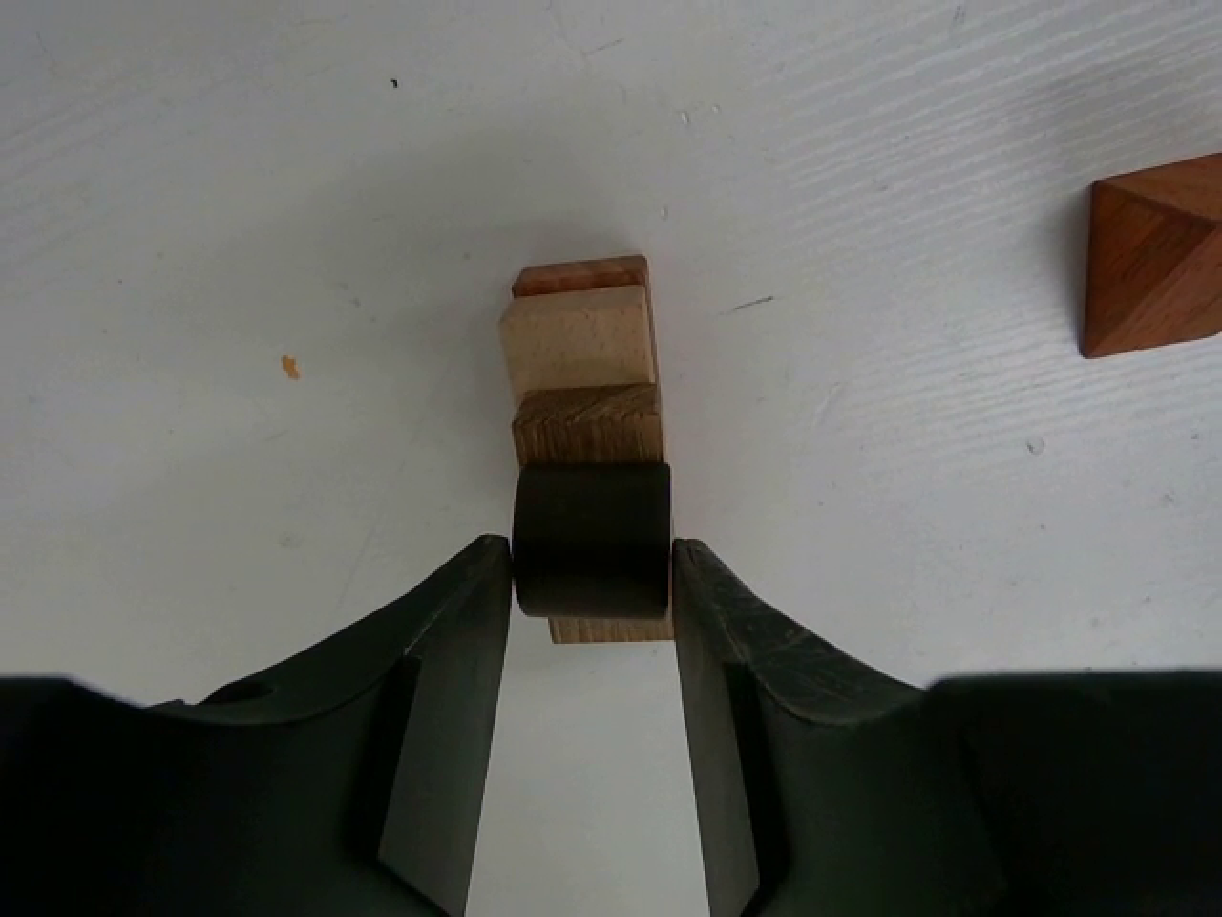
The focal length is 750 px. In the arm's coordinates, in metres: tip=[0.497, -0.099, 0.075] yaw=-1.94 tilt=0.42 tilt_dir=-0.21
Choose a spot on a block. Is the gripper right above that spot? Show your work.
Block: pixel (1156, 218)
Going straight down, the gripper lands at: (587, 550)
Offset right in the image ≈ 0.105 m
Offset up in the image ≈ 0.060 m
Image right, in the arm's axes = (cos(yaw), sin(yaw)) = (cos(-1.94), sin(-1.94)) = (-0.361, -0.933)
Image up, in the arm's axes = (-sin(yaw), cos(yaw)) = (0.933, -0.361)
Move = offset right × image right + offset up × image up = 0.105 × (-0.361, -0.933) + 0.060 × (0.933, -0.361) = (0.018, -0.120) m
New position = tip + move = (0.497, -0.099) + (0.018, -0.120) = (0.515, -0.219) m
Distance to move = √(0.018² + (-0.120)²) = 0.121 m
Lined up (within 0.02 m)? 0.121 ≥ 0.02, so no
